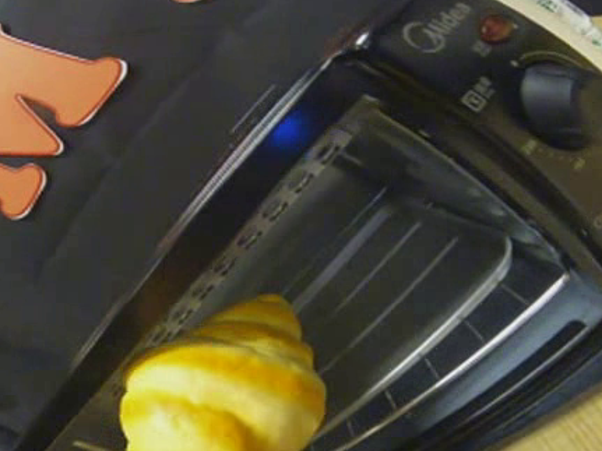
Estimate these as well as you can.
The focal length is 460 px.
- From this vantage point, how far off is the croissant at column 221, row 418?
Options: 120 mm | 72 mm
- 120 mm
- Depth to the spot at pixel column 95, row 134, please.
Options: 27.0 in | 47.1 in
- 27.0 in
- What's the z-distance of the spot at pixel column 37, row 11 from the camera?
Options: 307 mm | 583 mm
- 583 mm
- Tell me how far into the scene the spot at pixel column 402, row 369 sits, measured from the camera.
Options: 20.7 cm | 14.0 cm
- 20.7 cm
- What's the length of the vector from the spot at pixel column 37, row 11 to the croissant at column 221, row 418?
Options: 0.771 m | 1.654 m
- 0.771 m
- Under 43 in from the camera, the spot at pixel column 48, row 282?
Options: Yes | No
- Yes
